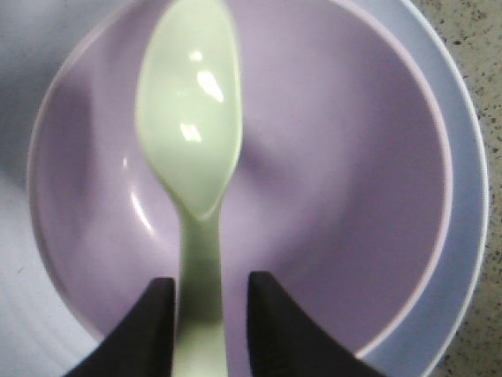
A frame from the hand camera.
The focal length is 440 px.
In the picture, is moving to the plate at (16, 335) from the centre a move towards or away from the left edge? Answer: towards
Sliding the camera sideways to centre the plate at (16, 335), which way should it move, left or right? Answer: left
